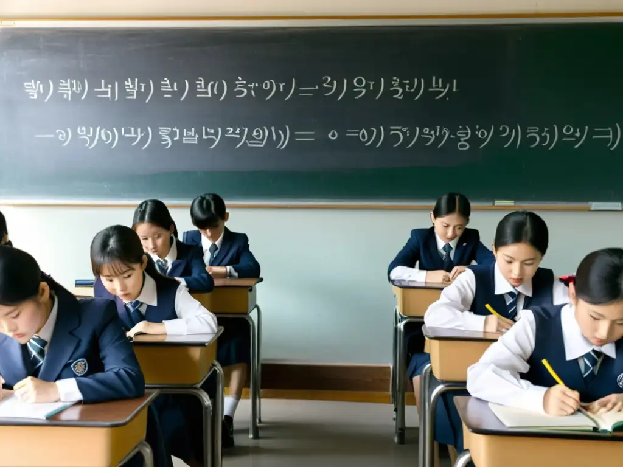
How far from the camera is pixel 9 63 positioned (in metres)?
3.66

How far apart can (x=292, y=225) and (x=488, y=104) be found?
144cm

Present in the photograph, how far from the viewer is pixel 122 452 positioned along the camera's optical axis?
1.29m

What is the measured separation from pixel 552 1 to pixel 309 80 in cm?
155

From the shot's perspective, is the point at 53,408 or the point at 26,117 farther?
the point at 26,117

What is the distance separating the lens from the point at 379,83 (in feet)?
11.5

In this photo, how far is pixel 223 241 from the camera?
3.40 meters

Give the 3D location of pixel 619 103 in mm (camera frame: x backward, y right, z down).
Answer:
(-3404, 1882, -799)

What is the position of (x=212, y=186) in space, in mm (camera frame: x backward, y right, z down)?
(-3633, -646, -308)

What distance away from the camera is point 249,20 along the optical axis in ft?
11.5

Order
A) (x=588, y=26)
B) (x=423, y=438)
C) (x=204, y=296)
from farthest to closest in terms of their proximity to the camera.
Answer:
1. (x=588, y=26)
2. (x=204, y=296)
3. (x=423, y=438)

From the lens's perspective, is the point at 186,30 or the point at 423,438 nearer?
the point at 423,438

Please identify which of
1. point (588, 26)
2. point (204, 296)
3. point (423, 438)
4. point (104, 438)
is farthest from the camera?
point (588, 26)

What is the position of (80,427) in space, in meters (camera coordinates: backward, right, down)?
(-1.22, -0.51, 0.43)

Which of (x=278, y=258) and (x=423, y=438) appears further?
(x=278, y=258)

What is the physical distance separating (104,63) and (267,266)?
1700mm

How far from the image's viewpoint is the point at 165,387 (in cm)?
186

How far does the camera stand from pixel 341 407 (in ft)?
11.4

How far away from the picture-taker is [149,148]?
12.0 feet

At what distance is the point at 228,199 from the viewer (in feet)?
11.9

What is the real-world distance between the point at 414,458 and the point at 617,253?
175 centimetres

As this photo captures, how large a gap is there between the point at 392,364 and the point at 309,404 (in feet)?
1.93

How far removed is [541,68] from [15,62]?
133 inches
